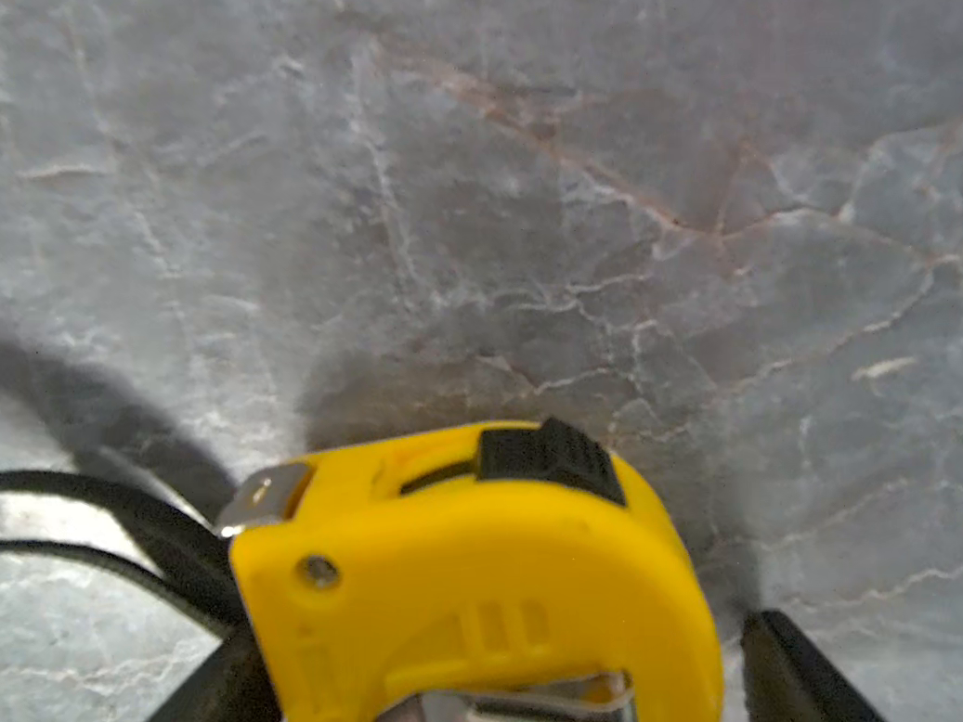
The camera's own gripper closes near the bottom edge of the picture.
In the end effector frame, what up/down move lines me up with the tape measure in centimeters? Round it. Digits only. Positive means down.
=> -3
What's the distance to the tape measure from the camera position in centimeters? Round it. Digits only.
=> 7
